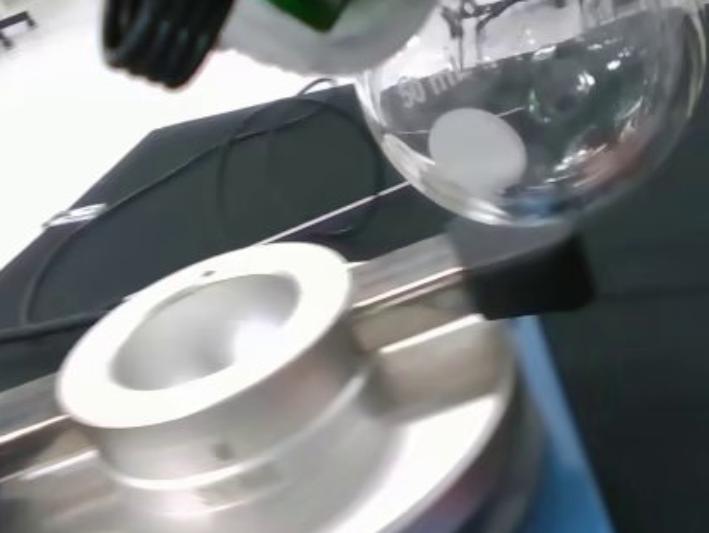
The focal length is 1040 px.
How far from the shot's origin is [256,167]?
71.3 centimetres

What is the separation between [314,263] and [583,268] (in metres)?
0.070

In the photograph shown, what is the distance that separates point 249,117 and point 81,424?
23.05 inches

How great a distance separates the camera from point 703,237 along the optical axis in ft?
1.456

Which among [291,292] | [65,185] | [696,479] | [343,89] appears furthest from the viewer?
[65,185]

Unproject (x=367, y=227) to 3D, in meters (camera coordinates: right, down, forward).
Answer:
(0.007, -0.021, 0.569)

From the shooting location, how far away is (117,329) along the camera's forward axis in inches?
10.95

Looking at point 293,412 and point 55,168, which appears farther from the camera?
point 55,168

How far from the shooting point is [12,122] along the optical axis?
13.359 feet

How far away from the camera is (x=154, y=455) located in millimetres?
237

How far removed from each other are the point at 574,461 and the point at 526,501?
2.7 cm

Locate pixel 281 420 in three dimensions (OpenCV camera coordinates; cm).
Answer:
(-1.6, 3.5, 23.5)

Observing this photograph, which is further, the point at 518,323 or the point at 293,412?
the point at 518,323

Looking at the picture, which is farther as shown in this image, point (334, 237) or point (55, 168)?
point (55, 168)

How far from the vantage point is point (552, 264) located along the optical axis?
235 mm

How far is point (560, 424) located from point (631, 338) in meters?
0.130

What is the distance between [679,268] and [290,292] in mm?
222

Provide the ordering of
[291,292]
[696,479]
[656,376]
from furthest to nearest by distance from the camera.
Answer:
[656,376] > [696,479] > [291,292]

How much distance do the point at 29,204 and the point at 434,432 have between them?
309.2 cm

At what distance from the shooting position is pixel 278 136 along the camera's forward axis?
75.2 cm

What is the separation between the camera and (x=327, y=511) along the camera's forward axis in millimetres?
226

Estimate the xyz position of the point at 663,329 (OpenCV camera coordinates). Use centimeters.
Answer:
(11.9, 2.4, 39.6)

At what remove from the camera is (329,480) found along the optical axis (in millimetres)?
235
